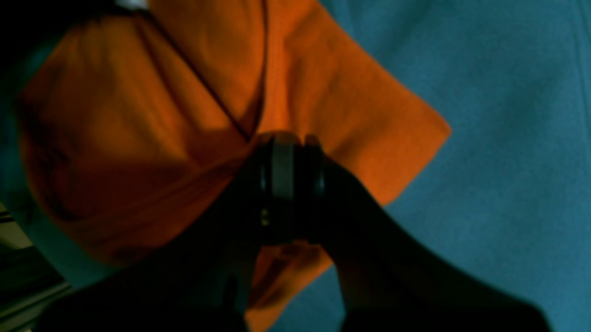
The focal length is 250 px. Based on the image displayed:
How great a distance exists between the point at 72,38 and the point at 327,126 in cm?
16.9

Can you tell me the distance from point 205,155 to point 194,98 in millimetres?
31

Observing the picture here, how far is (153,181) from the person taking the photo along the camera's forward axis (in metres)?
0.14

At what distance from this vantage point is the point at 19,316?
21.8cm

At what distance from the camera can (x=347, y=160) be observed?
0.13 m

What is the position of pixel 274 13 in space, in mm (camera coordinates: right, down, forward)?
(-12, -88, 145)

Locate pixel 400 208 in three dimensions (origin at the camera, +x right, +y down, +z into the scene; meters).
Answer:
(0.061, 0.025, 0.148)

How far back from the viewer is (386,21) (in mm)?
147

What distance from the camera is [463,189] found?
0.474 ft

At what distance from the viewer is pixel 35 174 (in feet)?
0.46

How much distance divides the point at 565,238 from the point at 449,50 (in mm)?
125

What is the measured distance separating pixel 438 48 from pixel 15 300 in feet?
1.27

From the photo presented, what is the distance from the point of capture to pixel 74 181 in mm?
138

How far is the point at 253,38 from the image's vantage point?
0.470 feet

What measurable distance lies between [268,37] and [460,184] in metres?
0.14

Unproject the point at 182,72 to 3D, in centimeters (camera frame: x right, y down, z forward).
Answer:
(-6.1, -5.1, 13.7)

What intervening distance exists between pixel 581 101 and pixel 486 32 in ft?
0.21

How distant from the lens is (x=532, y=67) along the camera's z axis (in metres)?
0.14
